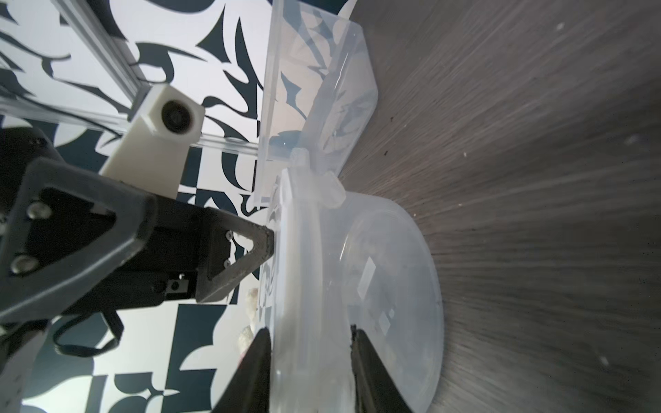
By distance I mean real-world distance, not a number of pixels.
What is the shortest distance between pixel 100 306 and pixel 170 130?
0.343 ft

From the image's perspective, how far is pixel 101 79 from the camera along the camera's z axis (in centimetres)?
53.8

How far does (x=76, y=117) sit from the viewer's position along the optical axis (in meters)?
0.657

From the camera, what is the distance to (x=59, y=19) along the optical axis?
40.5 centimetres

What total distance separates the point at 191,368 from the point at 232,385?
2.479 feet

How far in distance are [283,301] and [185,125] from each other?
0.143 metres

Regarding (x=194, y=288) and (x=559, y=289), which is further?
(x=194, y=288)

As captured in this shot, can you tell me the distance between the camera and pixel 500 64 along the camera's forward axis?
0.336ft

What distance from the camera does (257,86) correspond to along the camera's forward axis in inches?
21.04

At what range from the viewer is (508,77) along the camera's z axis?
3.85 inches

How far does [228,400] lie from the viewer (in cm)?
6.1

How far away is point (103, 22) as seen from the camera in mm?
405

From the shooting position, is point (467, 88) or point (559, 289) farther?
point (467, 88)

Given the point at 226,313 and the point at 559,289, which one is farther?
the point at 226,313

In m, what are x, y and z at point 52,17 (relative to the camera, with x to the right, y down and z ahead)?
(-0.465, -0.311, 0.401)

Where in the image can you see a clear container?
(314, 89)

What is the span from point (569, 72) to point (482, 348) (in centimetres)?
10.1

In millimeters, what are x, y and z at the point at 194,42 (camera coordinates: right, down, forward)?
(-237, -292, 437)
